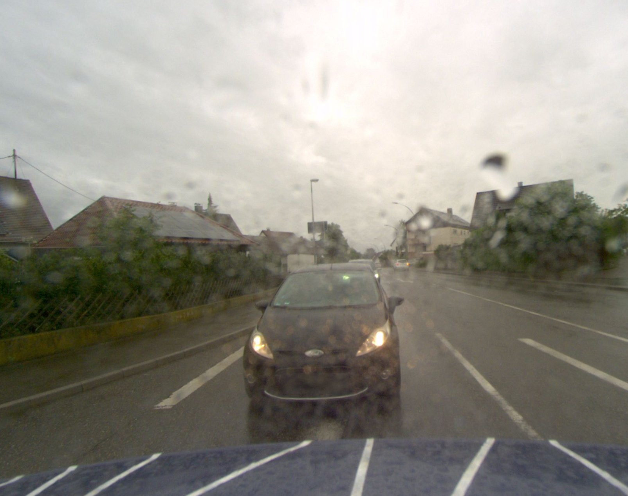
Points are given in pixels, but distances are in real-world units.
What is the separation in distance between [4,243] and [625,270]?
3632 cm

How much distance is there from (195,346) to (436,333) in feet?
15.8

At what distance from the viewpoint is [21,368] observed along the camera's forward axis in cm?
648

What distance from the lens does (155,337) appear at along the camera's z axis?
8.35 m

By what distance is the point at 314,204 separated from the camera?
28.9 m

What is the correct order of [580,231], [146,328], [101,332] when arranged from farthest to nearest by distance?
[580,231] > [146,328] > [101,332]

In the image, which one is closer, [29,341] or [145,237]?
[29,341]

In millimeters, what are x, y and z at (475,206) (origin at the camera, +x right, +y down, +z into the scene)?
(19012, -4893, 39000)

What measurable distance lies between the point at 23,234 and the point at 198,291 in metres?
22.5

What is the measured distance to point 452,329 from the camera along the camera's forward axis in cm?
741

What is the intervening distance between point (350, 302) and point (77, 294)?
5.07m

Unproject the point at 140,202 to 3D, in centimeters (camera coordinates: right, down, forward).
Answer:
(-910, -242, 2139)

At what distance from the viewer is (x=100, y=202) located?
65.2 ft

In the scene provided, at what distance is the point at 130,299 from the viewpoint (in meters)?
8.69

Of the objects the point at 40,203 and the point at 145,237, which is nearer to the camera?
the point at 145,237

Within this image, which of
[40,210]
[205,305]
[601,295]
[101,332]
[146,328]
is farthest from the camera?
[40,210]

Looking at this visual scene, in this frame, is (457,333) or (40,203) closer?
(457,333)

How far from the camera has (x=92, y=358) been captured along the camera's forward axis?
712cm

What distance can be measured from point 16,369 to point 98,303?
1.60 metres

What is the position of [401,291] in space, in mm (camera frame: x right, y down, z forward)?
(4256, 2058, 16388)

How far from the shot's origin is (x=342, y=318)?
420 centimetres

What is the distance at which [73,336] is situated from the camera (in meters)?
7.17

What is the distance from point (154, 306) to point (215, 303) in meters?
2.33
